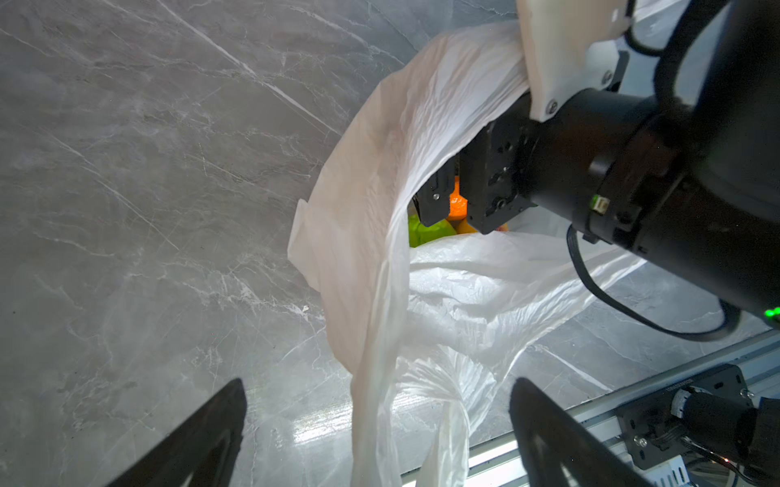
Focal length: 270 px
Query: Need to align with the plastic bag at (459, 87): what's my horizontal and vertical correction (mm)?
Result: Right 35 millimeters, then up 90 millimeters
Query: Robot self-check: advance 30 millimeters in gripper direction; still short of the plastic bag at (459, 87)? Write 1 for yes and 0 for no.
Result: 1
